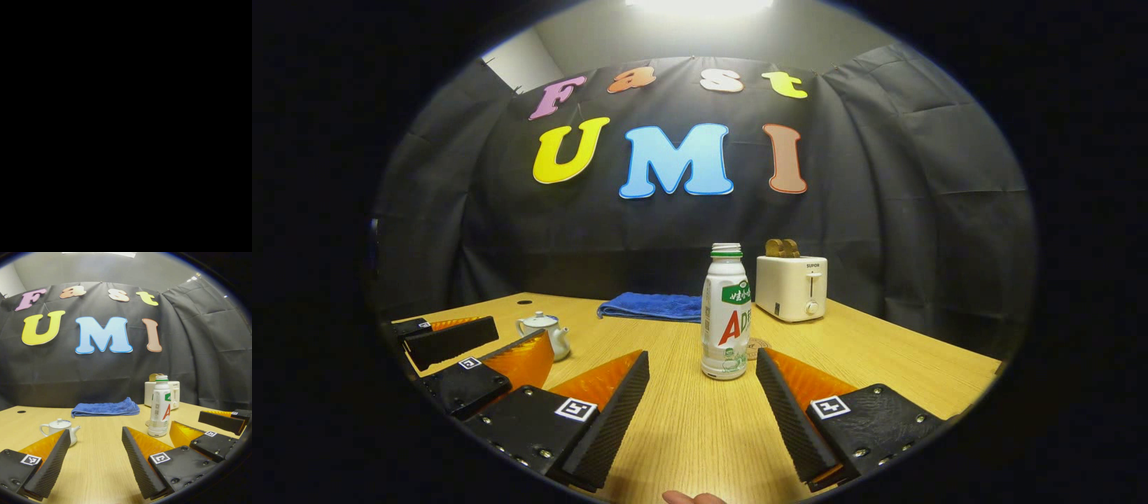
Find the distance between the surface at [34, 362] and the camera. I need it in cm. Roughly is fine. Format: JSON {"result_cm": 57}
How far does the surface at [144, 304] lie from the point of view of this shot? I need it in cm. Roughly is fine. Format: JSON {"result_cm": 87}
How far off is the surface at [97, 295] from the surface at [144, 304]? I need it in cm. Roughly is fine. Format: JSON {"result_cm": 44}
